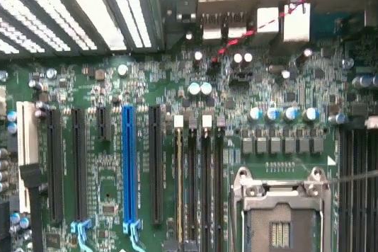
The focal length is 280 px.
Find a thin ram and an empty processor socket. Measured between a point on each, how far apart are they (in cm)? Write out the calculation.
Thin ram: at (180, 186), depth ≈ 21.6 cm
Empty processor socket: at (282, 229), depth ≈ 21.4 cm
Difference across the image ≈ 8.5 cm
Depth difference = 21.6 - 21.4 = 0.2 cm
Distance = sqrt(difference across the image^2 + depth difference^2) = sqrt(8.5^2 + 0.2^2) = 8.5 cm
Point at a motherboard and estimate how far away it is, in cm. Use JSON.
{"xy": [111, 94], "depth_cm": 22.3}
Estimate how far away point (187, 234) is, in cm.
21.9
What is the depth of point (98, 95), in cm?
22.4
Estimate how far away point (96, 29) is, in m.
0.178
